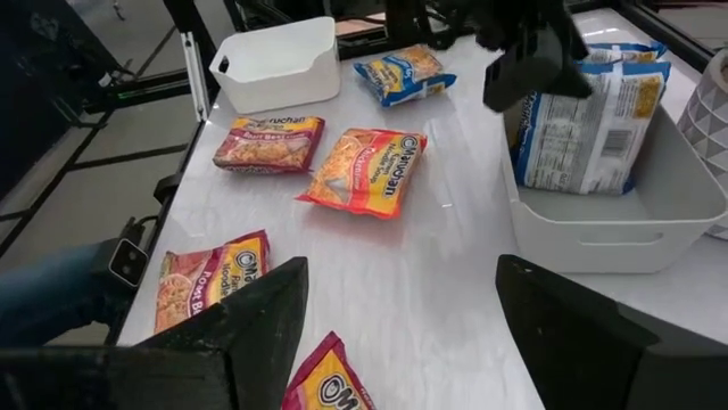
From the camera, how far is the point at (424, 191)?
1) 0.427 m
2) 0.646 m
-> 1
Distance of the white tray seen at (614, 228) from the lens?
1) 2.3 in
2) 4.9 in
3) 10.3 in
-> 3
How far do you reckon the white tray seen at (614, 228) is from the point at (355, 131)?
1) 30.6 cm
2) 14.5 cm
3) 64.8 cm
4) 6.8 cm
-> 1
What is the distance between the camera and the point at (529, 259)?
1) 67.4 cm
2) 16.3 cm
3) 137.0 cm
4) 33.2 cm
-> 4
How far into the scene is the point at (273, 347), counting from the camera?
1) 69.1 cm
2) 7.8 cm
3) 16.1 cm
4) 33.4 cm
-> 2
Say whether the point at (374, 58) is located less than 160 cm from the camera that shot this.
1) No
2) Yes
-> 2
